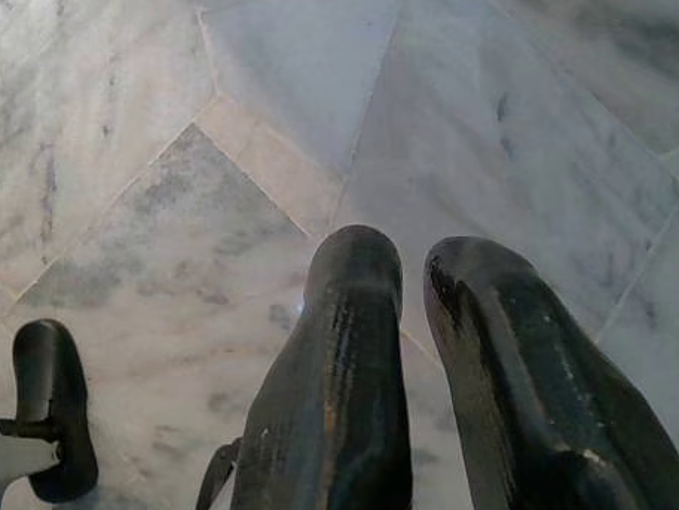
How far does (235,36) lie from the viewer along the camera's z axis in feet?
2.14

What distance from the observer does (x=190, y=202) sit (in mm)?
655

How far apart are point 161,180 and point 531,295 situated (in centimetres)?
63.1

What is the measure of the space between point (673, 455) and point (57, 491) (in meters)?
0.69

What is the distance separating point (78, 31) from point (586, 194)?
1.954ft

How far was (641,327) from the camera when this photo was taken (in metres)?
0.64

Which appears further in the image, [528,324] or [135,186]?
[135,186]

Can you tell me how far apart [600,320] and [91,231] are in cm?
56.5

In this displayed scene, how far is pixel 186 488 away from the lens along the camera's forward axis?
65.2 cm

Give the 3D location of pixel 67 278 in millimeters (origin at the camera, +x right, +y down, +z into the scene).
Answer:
(-304, 26, 664)

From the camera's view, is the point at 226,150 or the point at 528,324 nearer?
the point at 528,324

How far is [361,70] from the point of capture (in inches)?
25.41

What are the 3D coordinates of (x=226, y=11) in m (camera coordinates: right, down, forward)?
(-0.127, -0.274, 0.654)

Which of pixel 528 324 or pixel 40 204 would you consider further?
pixel 40 204

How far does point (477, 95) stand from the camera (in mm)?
640

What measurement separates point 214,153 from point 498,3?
0.35 meters

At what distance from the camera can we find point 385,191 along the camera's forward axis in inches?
25.35

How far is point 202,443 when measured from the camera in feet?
2.14

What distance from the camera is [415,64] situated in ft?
2.11

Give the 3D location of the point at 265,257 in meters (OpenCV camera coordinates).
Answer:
(-0.081, 0.003, 0.650)
